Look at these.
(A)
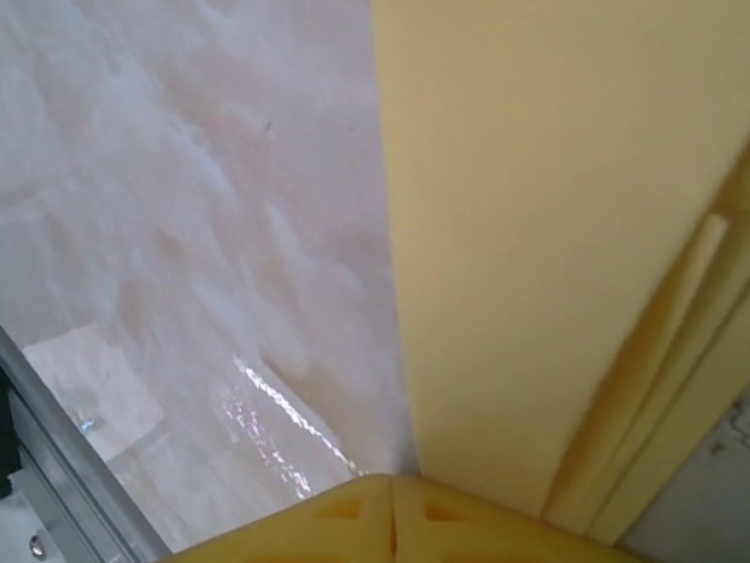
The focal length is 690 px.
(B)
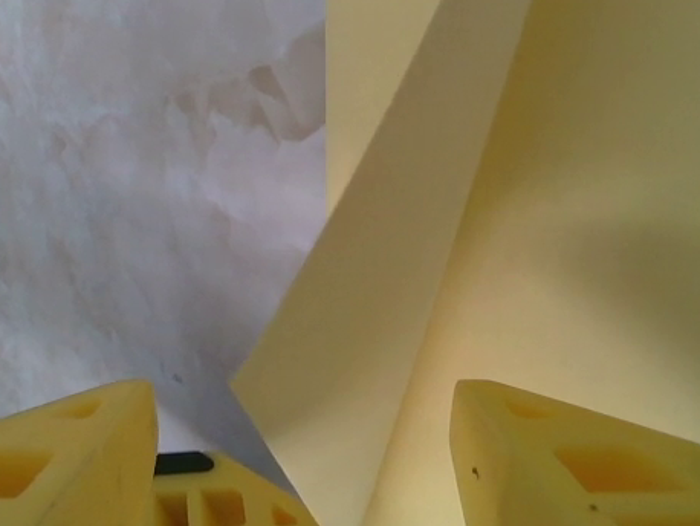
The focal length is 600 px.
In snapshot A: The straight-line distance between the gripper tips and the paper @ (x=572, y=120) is 6 centimetres.
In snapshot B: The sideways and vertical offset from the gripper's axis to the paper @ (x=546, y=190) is 4 centimetres right and 2 centimetres up.
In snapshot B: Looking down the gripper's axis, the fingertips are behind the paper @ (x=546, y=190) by 3 centimetres.
